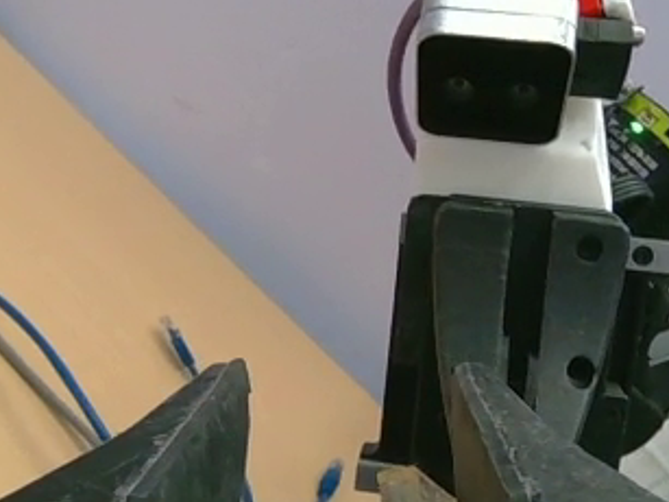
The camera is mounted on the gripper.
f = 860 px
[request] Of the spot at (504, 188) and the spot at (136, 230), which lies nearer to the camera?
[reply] spot at (504, 188)
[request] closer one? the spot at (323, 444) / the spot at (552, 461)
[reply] spot at (552, 461)
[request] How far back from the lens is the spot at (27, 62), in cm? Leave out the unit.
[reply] 91.8
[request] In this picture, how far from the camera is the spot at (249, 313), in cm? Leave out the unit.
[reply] 81.9
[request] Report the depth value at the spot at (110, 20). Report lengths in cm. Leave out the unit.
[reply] 92.6
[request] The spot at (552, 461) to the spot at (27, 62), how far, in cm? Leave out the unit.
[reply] 92.0
